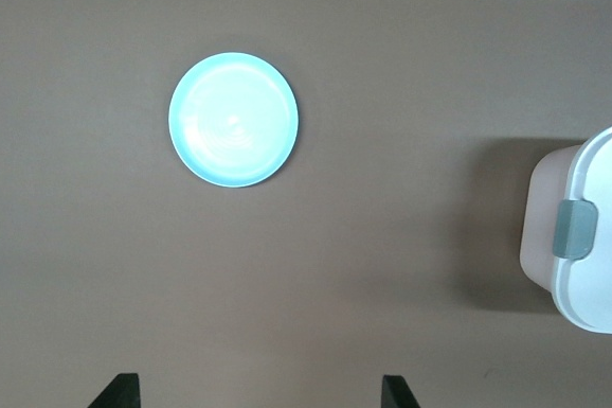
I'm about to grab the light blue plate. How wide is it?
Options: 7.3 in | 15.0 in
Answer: 7.3 in
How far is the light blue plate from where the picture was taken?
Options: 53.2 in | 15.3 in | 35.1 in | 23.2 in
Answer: 23.2 in
